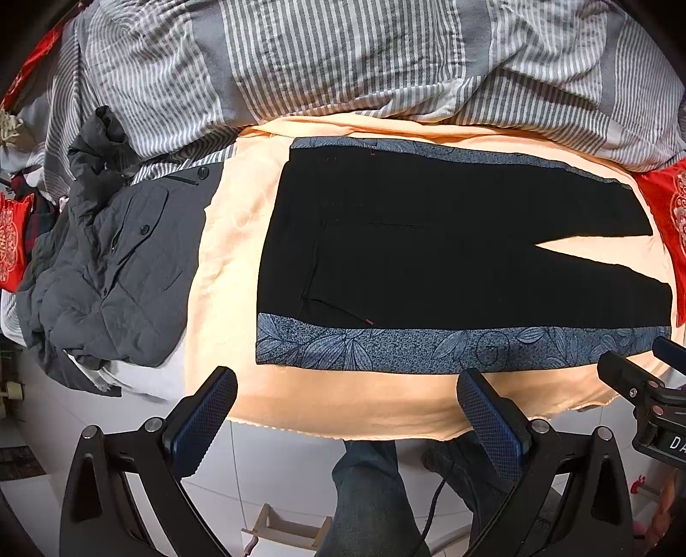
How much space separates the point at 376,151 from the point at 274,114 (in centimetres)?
20.9

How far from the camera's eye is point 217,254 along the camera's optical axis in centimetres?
35.3

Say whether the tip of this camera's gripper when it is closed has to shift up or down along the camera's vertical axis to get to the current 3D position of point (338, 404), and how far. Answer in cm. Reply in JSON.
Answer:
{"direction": "down", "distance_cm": 11.4}

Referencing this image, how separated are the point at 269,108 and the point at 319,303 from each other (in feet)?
1.211

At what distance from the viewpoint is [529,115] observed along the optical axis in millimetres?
308

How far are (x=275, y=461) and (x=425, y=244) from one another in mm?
897

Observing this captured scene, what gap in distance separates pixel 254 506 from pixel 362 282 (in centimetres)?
104.7

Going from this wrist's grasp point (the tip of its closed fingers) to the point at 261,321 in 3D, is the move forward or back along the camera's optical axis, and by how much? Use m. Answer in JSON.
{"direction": "forward", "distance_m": 0.167}

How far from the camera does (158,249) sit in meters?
0.380

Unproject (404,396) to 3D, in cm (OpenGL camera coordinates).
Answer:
(8.1, -13.6, -31.1)

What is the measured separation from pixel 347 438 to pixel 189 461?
0.326 m

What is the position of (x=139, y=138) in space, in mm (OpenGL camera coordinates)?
(-450, 341, -384)

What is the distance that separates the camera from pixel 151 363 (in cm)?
33.5

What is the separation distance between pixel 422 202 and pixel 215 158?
1.291ft

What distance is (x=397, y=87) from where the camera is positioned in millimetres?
336

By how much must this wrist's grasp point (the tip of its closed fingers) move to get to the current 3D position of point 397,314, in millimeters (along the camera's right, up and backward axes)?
(67, 6, -175)

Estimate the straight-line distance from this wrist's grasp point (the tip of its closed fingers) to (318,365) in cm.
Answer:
17.3

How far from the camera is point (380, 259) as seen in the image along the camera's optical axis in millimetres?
322

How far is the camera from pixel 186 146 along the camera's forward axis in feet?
1.404

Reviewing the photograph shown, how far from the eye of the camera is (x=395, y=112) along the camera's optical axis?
374 millimetres

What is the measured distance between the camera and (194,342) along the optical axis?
33.6 cm

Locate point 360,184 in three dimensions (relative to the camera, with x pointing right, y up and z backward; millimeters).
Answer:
(28, 152, -356)
